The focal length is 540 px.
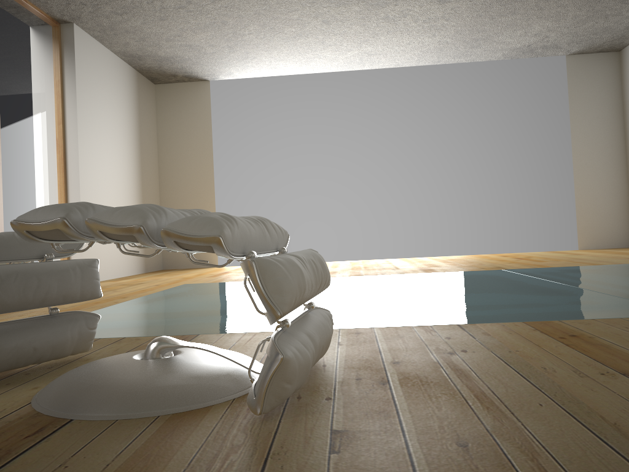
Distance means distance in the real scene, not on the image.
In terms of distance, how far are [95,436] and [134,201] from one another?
18.6 feet

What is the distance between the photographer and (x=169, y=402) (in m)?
1.09

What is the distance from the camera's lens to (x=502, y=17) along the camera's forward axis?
18.1ft

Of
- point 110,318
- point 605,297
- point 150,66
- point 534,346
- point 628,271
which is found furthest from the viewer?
point 150,66

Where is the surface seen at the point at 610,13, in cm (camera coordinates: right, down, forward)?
(302, -210, 555)

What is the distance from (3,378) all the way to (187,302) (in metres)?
1.64

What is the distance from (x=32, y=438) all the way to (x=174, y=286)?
10.9ft

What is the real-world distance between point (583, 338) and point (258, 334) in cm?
104

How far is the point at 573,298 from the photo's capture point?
243cm

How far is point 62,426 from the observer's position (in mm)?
1032

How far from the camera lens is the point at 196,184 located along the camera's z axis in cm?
713

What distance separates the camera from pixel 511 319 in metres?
1.97

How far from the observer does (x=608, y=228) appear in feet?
22.2

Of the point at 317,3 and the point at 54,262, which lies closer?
the point at 54,262

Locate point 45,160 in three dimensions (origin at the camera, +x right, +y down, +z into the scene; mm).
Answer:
(-2363, -518, 4787)

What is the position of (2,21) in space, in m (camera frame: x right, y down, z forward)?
(-2.45, -1.56, 4.28)

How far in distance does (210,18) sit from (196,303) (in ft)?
10.6

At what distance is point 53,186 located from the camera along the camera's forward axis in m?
4.88

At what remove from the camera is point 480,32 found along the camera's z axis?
19.4 ft

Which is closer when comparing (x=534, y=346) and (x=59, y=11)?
(x=534, y=346)

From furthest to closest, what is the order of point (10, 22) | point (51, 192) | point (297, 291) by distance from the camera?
1. point (51, 192)
2. point (10, 22)
3. point (297, 291)

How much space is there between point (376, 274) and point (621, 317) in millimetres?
2617

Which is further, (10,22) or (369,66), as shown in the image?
(369,66)
